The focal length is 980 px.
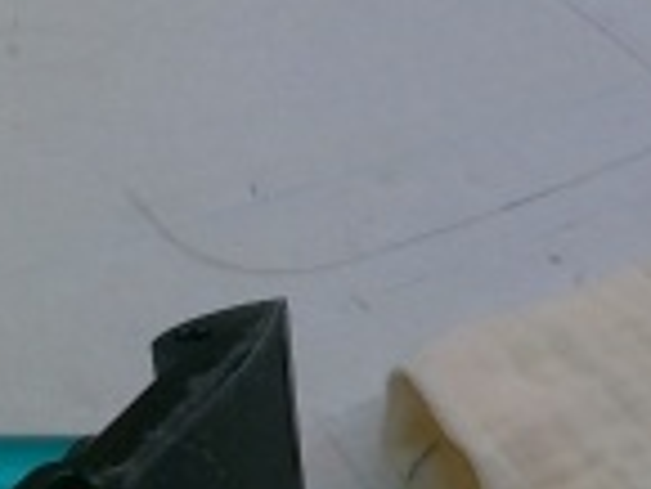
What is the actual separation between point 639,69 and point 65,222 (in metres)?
0.16

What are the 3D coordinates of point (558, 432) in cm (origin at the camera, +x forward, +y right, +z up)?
(16.3, 4.0, -3.2)

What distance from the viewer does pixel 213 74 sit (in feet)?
0.81

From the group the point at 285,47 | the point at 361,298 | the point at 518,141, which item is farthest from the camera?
the point at 285,47

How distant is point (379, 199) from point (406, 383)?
6.8cm

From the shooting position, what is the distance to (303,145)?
9.04 inches

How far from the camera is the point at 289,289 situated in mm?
195

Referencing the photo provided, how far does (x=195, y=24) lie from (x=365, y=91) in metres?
0.05

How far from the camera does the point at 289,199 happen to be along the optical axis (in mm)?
215

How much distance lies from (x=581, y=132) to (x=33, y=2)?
0.14 m

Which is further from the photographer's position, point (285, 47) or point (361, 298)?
point (285, 47)

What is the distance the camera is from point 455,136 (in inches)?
9.27

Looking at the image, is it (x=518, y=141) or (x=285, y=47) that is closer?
(x=518, y=141)

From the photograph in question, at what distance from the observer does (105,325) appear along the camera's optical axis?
7.32 inches

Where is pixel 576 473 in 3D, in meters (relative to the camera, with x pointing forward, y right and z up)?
(0.159, 0.042, -0.039)

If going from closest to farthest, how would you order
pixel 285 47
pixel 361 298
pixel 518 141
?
pixel 361 298
pixel 518 141
pixel 285 47

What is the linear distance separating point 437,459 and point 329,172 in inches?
3.48

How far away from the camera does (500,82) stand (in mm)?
255

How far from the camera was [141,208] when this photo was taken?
0.691ft

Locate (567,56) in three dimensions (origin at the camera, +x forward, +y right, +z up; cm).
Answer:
(26.8, 6.8, 5.3)

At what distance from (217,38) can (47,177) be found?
66mm

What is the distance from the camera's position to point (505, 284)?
0.651 ft
